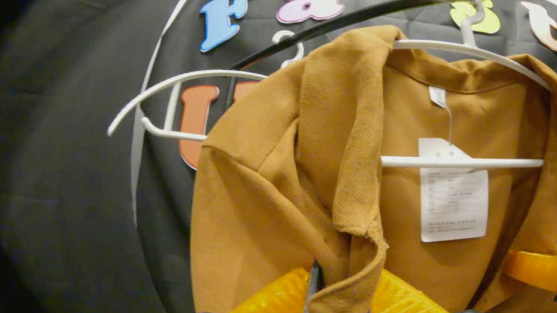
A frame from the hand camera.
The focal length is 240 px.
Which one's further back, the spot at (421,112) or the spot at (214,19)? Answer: The spot at (214,19) is the more distant one.
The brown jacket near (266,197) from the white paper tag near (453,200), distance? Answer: The distance is about 125 millimeters.
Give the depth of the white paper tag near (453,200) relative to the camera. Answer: I'd say 130 millimeters.
